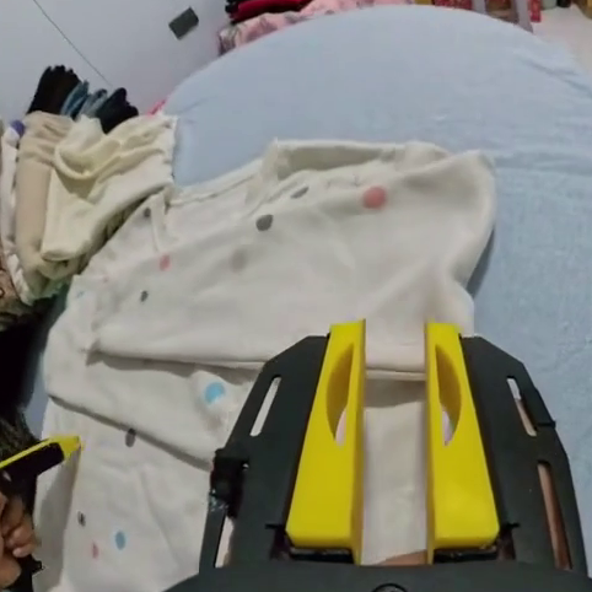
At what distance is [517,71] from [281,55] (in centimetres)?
45.2

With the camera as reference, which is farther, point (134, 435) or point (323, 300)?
point (134, 435)

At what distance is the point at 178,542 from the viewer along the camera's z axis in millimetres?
221

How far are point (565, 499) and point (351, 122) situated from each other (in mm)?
388

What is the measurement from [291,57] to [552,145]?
19.90 inches

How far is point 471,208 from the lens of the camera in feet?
0.720

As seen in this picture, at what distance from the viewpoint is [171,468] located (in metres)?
0.257

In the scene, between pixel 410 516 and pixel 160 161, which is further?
pixel 160 161

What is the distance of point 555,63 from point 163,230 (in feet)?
1.641

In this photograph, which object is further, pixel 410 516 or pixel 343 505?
pixel 410 516

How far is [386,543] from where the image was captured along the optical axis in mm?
150

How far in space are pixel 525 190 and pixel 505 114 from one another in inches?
4.12

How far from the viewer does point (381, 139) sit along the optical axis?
319mm

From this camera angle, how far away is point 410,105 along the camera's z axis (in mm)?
327

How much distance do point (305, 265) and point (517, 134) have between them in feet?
0.712

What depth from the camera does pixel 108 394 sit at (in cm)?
33.5

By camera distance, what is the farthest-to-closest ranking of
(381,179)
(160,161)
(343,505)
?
(160,161)
(381,179)
(343,505)

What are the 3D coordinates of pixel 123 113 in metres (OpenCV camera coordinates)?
(-0.407, -0.406, 0.695)

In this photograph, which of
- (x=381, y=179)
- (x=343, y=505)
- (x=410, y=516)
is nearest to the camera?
(x=343, y=505)

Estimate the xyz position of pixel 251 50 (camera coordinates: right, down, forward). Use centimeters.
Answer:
(-13.6, -55.7, 70.2)

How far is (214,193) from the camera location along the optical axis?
40.9cm

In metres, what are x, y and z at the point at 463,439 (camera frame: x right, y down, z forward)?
(0.037, 0.033, 0.067)

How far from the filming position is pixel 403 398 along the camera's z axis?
0.598 feet
